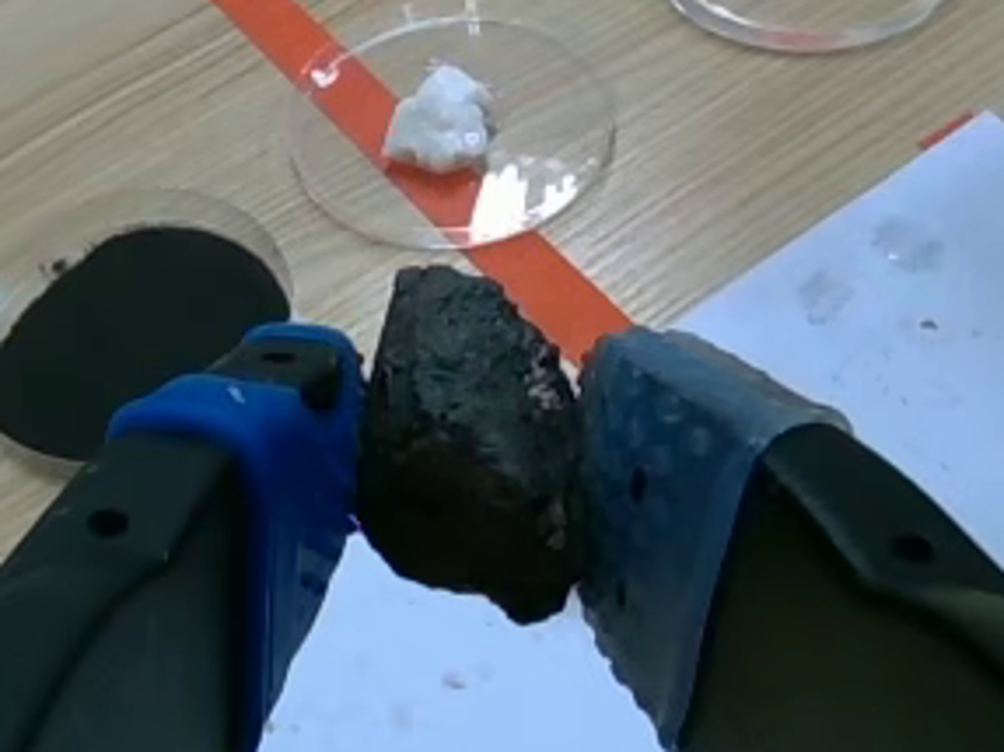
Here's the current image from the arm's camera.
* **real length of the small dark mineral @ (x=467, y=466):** 35 mm
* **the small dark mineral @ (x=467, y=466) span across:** 22 mm
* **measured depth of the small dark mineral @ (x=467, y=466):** 137 mm
